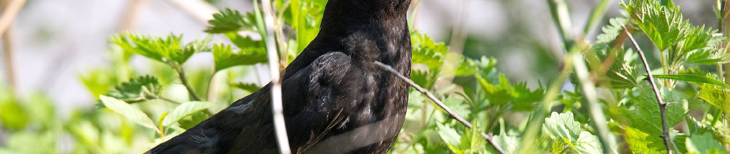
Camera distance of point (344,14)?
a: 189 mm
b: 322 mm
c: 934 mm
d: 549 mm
d
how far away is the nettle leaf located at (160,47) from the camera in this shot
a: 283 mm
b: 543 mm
b
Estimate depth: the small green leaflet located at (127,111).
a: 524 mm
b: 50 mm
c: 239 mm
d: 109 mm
a
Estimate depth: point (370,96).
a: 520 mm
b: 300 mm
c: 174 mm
a
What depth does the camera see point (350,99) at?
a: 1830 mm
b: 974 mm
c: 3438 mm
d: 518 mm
d
